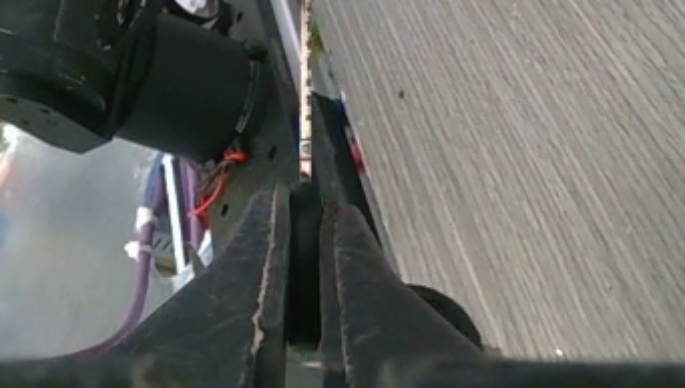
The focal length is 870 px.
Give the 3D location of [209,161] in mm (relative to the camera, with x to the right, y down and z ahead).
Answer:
(-63, -16, 411)

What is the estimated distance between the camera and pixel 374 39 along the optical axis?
36.2 centimetres

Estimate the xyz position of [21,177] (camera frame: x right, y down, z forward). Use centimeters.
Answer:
(-26.8, -1.4, 71.9)

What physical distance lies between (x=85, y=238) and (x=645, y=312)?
0.41m

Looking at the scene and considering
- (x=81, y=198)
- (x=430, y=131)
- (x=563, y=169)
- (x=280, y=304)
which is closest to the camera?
(x=280, y=304)

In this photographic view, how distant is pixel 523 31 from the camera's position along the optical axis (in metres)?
0.29

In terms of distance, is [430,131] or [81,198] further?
[81,198]

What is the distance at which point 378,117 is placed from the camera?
0.35m

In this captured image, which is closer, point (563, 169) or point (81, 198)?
point (563, 169)

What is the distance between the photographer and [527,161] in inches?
10.90

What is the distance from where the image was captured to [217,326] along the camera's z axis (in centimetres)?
9.0

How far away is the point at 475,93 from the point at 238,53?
0.14 meters

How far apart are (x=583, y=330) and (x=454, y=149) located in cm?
8.5

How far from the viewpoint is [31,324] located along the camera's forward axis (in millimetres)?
606

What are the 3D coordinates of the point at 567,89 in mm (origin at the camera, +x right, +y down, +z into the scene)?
(70, -33, 271)

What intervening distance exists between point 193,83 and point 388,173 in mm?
108

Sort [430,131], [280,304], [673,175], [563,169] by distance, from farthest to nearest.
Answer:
[430,131], [563,169], [673,175], [280,304]

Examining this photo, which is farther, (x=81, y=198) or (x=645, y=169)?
(x=81, y=198)

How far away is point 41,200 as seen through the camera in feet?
2.16

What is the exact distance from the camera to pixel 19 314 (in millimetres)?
632

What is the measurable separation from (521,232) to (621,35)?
0.219ft

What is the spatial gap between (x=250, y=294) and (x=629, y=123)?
0.580 ft

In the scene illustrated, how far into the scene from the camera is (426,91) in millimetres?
325
